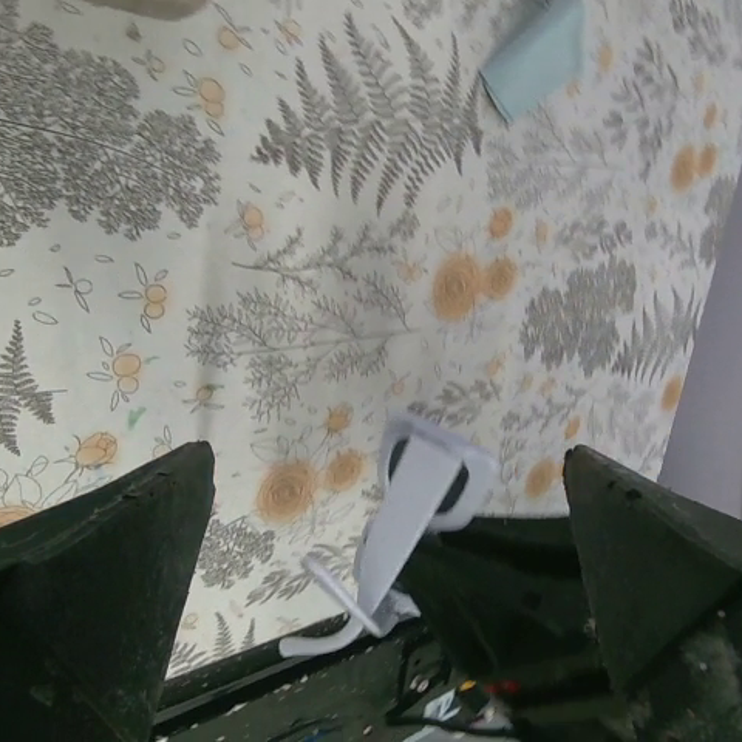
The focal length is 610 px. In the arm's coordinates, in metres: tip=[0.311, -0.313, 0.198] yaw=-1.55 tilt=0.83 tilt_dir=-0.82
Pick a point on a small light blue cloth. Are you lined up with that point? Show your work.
Small light blue cloth: at (540, 61)
Spot straight below the gripper: (143, 311)
Error right in the image ≈ 0.239 m
Error up in the image ≈ 0.126 m
Image right, in the arm's axes = (cos(yaw), sin(yaw)) = (cos(-1.55), sin(-1.55)) = (0.021, -1.000)
Image up, in the arm's axes = (-sin(yaw), cos(yaw)) = (1.000, 0.021)
Move = error right × image right + error up × image up = 0.239 × (0.021, -1.000) + 0.126 × (1.000, 0.021) = (0.131, -0.236) m
Target = tip + move = (0.311, -0.313) + (0.131, -0.236) = (0.442, -0.549) m
Length of the move = √(0.131² + (-0.236)²) = 0.270 m
Lined up (within 0.02 m)? 0.270 ≥ 0.02, so no
